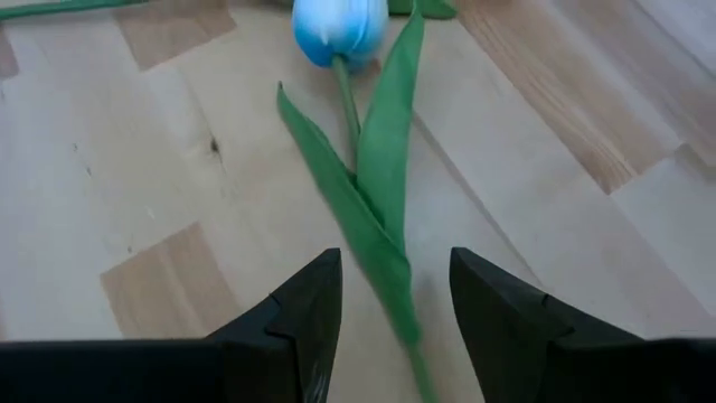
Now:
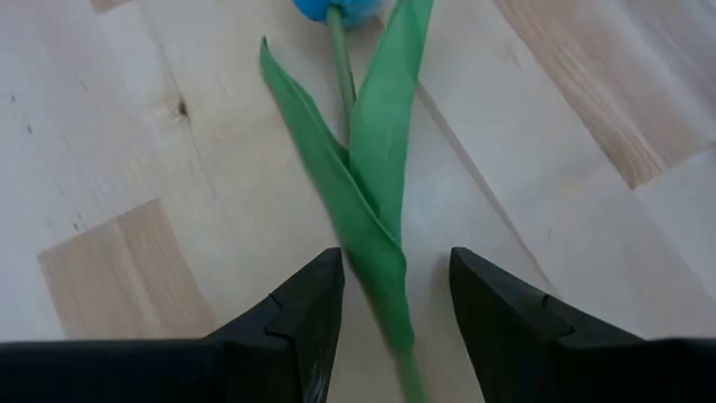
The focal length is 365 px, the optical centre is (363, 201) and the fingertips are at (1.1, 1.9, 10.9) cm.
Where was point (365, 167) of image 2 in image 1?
[371, 188]
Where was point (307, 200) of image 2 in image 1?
[321, 219]
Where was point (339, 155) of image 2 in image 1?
[349, 178]
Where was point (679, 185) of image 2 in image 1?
[650, 188]
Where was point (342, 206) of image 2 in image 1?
[353, 222]
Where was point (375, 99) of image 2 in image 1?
[377, 129]
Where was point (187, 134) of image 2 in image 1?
[219, 168]
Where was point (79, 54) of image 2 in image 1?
[127, 106]
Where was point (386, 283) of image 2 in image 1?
[394, 286]
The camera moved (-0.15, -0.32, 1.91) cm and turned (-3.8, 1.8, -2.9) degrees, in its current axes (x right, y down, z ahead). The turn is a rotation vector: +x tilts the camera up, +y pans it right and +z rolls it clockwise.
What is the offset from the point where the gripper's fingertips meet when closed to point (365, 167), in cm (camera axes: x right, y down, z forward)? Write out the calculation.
Match in image 1: (371, 188)
Lens distortion: small
Corrected for the turn = (371, 188) rotated by (3.8, -1.8, 2.9) degrees = (361, 164)
Shift in x = 361 - 365 = -4 px, too small to triangulate
Depth by eye ≈ 10.2 cm
Right of the camera = (x - centre x) × depth / focal length = (365 - 363) × 10.2 / 365 = 0.1 cm
Down from the camera = (y - centre y) × depth / focal length = (167 - 201) × 10.2 / 365 = -1.0 cm
From the fingertips = (right, down, depth) - fingertips = (0.1, -1.0, 10.2) - (1.1, 1.9, 10.9) = (-1.0, -2.9, -0.7) cm
Between the fingers? no
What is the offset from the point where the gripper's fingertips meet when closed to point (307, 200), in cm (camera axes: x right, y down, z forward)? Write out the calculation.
Match in image 1: (321, 219)
Lens distortion: small
Corrected for the turn = (321, 219) rotated by (3.8, -1.8, 2.9) degrees = (309, 192)
Shift in y = 192 - 200 = -8 px, too small to triangulate
Depth by eye ≈ 11.7 cm
Right of the camera = (x - centre x) × depth / focal length = (307 - 363) × 11.7 / 365 = -1.8 cm
Down from the camera = (y - centre y) × depth / focal length = (200 - 201) × 11.7 / 365 = 0.0 cm
From the fingertips = (right, down, depth) - fingertips = (-1.8, 0.0, 11.7) - (1.1, 1.9, 10.9) = (-2.9, -1.9, 0.8) cm
Between the fingers? maybe
